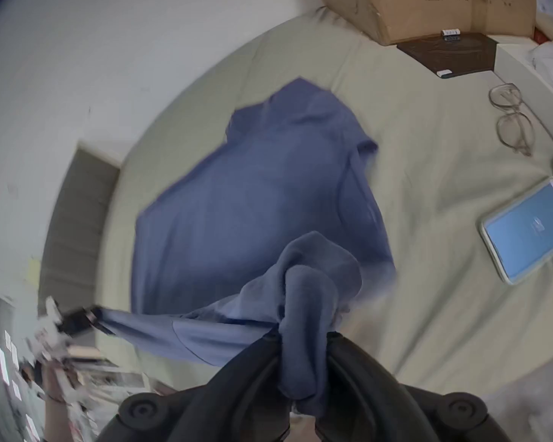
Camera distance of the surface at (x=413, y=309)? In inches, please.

about 7.1 inches

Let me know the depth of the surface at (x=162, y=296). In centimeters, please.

about 41.7 centimeters

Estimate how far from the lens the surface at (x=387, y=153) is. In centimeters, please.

about 25.2 centimeters

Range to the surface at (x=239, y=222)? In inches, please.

about 13.6 inches

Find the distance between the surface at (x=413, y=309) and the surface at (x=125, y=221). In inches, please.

about 37.0 inches

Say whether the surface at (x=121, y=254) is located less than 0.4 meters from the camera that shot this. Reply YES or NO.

NO

